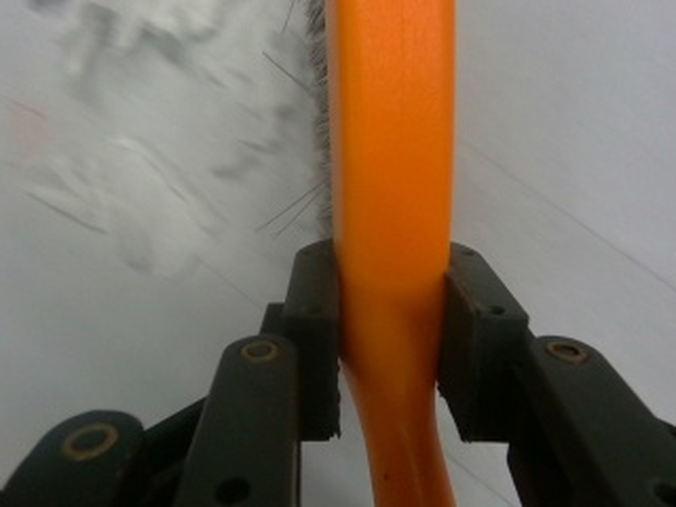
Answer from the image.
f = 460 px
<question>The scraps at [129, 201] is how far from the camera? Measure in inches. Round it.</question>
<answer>7 in</answer>
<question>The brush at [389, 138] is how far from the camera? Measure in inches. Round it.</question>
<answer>3 in</answer>
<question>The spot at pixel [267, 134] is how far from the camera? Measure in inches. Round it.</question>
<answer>7 in</answer>
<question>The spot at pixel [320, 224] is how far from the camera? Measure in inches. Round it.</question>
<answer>7 in</answer>
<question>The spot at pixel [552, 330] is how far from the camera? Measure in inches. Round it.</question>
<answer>6 in</answer>
